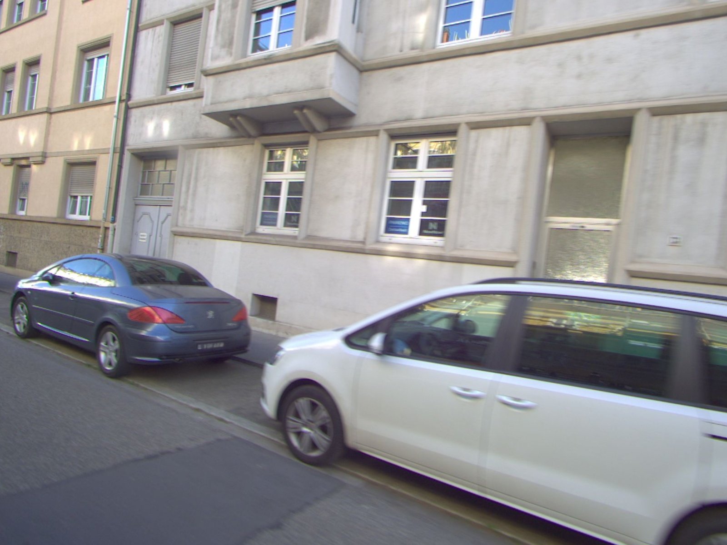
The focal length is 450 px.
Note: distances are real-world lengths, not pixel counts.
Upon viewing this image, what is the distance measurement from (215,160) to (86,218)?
6124mm

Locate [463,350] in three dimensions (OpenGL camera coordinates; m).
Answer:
(1.04, -0.78, -4.61)

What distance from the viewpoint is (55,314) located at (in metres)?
6.45

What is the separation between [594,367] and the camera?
8.82 feet

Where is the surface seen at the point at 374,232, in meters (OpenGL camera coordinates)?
(0.20, 0.71, -8.19)

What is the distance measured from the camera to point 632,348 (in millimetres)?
2579

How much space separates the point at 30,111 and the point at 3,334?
12.1m

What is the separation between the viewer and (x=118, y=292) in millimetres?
5652

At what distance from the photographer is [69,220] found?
14.0 m

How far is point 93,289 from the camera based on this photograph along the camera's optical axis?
5.97 meters

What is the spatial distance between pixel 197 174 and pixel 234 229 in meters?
1.97

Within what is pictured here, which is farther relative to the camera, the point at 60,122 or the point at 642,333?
the point at 60,122

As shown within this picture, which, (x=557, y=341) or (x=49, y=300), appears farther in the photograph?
(x=49, y=300)

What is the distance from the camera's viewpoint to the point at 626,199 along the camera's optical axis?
5.99 m

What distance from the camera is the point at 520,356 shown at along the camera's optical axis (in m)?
2.87

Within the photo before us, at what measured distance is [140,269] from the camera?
20.1ft

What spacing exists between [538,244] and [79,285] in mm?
6689

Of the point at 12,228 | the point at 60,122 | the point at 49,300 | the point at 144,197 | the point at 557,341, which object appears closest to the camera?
the point at 557,341

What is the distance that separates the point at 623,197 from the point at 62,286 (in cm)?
812

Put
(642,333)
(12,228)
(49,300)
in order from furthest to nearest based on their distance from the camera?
(12,228) > (49,300) > (642,333)

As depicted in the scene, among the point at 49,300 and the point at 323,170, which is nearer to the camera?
the point at 49,300

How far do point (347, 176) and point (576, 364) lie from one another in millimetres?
6570

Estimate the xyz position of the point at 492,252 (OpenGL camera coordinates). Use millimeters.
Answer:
(2023, 307, -6969)
